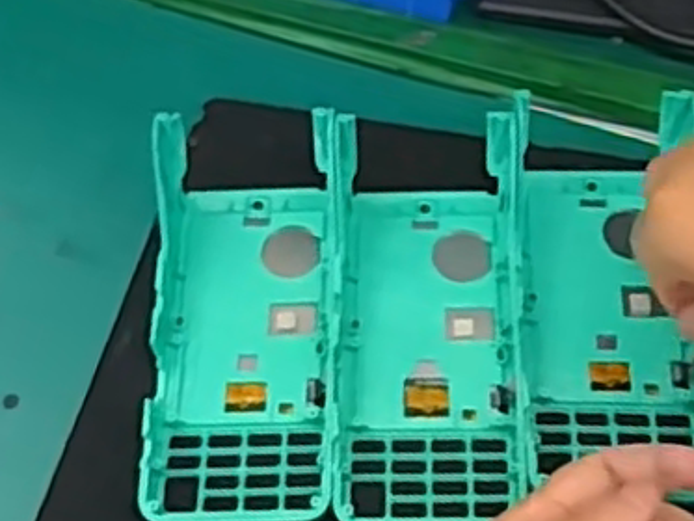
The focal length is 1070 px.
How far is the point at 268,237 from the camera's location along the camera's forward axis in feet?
1.59

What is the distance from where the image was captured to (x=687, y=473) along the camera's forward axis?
37.3 centimetres

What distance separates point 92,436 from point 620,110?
0.28m

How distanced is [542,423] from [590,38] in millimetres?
204

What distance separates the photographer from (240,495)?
0.43 m

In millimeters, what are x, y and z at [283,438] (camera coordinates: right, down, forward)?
(-25, 71, 440)

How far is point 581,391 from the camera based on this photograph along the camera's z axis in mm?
437

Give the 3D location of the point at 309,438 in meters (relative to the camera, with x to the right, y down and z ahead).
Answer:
(-0.015, 0.071, 0.441)

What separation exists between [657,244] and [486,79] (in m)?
0.19

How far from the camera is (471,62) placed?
1.707 ft

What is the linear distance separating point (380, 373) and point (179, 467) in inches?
3.50

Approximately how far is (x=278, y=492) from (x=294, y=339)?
66mm

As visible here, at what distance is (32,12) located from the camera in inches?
31.27

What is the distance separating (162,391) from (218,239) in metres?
0.08

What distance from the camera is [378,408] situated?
44.1 cm

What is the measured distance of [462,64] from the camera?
20.52 inches

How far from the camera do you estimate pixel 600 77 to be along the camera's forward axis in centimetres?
51.2

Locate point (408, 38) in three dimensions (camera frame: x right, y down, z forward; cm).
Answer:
(3.1, -11.3, 53.7)
